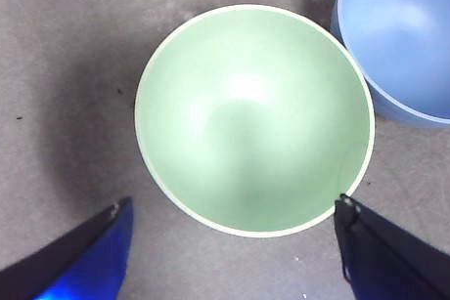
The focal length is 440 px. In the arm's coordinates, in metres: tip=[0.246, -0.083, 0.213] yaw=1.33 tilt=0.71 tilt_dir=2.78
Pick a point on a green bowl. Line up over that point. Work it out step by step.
Green bowl: pixel (254, 110)
Spot straight below the gripper: (208, 261)
Error right in the picture ≈ 0.035 m
Error up in the picture ≈ 0.113 m
Picture right, in the arm's axes = (cos(yaw), sin(yaw)) = (cos(1.33), sin(1.33)) = (0.238, 0.971)
Picture up, in the arm's axes = (-sin(yaw), cos(yaw)) = (-0.971, 0.238)
Move = error right × picture right + error up × picture up = 0.035 × (0.238, 0.971) + 0.113 × (-0.971, 0.238) = (-0.101, 0.061) m
Goal = tip + move = (0.246, -0.083) + (-0.101, 0.061) = (0.145, -0.022) m
Length of the move = √((-0.101)² + 0.061²) = 0.118 m
Lined up already (within 0.02 m)? 0.118 ≥ 0.02, so no
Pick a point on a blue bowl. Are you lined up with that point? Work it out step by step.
Blue bowl: pixel (435, 24)
Spot straight below the gripper: (208, 261)
Error right in the picture ≈ 0.189 m
Error up in the picture ≈ 0.191 m
Picture right, in the arm's axes = (cos(yaw), sin(yaw)) = (cos(1.33), sin(1.33)) = (0.238, 0.971)
Picture up, in the arm's axes = (-sin(yaw), cos(yaw)) = (-0.971, 0.238)
Move = error right × picture right + error up × picture up = 0.189 × (0.238, 0.971) + 0.191 × (-0.971, 0.238) = (-0.140, 0.229) m
Goal = tip + move = (0.246, -0.083) + (-0.140, 0.229) = (0.106, 0.146) m
Length of the move = √((-0.140)² + 0.229²) = 0.268 m
Lined up (within 0.02 m)? 0.268 ≥ 0.02, so no
